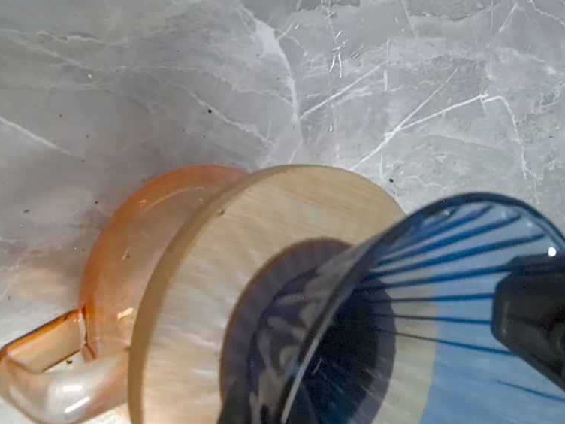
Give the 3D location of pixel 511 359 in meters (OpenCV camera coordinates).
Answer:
(0.058, 0.034, 0.140)

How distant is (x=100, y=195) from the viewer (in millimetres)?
212

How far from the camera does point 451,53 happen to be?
321mm

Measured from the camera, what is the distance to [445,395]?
14.9cm

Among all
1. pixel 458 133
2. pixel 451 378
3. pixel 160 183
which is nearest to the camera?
pixel 451 378

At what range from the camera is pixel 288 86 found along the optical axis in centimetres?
25.7

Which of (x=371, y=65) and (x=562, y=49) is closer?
(x=371, y=65)

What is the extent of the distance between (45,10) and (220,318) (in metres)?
0.14

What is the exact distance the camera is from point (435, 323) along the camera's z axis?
14.6 centimetres

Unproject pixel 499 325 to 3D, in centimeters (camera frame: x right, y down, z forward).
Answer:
(5.2, 2.5, 13.1)

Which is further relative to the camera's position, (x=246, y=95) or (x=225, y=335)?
(x=246, y=95)

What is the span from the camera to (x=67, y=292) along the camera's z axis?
0.21 metres

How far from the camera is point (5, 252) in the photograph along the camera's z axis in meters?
0.20

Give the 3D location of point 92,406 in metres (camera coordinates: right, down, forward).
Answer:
(-0.052, 0.048, 0.147)

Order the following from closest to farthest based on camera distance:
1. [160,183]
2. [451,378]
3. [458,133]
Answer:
[451,378]
[160,183]
[458,133]

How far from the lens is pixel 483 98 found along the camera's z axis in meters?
0.34

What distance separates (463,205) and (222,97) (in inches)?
5.91

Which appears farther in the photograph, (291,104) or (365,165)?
(365,165)

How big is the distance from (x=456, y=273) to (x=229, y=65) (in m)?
0.15

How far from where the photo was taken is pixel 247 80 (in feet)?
0.80

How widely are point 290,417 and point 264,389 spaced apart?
0.01 meters

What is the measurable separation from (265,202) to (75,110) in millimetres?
110

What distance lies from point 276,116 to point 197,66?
0.159ft
